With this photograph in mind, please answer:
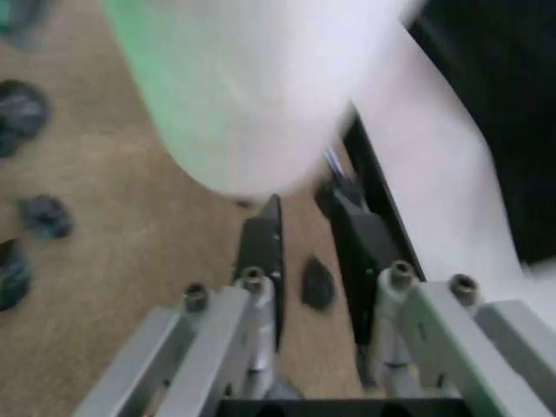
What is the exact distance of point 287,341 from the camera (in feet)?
1.221

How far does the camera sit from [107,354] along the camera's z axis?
27.3cm

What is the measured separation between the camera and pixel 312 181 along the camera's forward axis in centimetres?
49.1

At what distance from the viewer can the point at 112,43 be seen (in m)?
0.409

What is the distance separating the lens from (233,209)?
1.305ft
